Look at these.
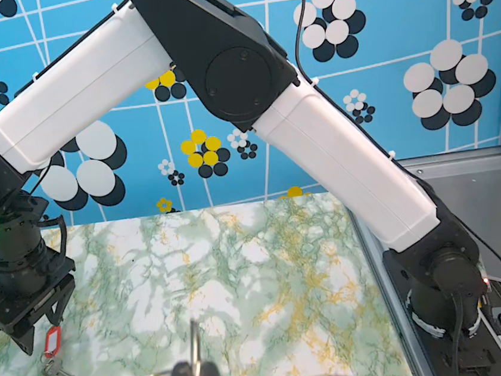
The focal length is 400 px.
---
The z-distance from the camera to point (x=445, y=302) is 45 centimeters.
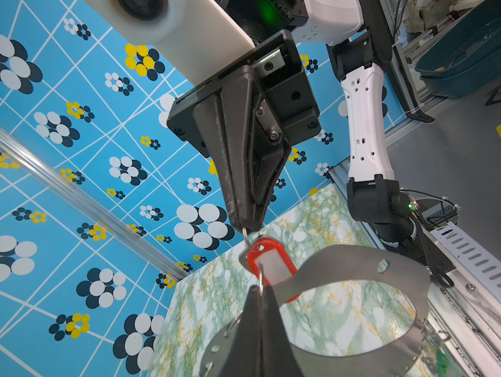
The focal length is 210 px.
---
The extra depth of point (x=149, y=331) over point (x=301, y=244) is 15 centimeters.
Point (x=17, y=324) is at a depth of 52 centimeters.
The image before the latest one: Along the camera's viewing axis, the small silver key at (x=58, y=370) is 49 centimeters out.
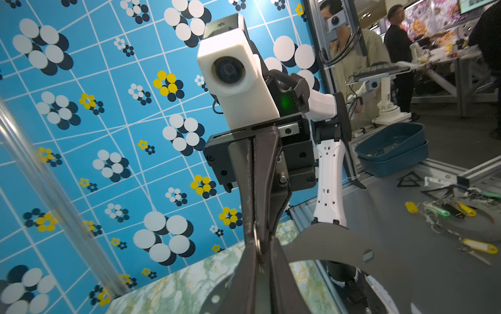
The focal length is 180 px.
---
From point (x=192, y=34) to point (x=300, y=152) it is 58 centimeters.
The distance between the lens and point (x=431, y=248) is 41 centimeters.
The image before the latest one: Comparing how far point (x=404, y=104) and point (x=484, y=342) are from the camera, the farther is point (x=404, y=104).
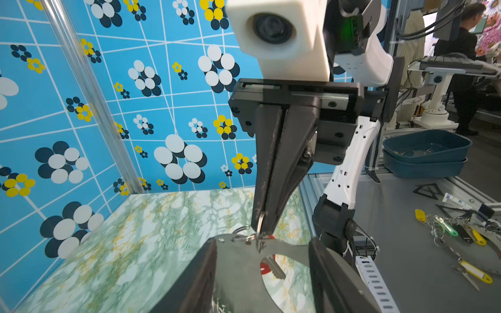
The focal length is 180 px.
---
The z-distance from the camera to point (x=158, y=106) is 64 centimeters.
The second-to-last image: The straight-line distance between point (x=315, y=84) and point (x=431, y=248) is 54 centimeters.
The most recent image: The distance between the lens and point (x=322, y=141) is 15 centimeters.
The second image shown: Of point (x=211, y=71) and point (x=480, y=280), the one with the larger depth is point (x=480, y=280).
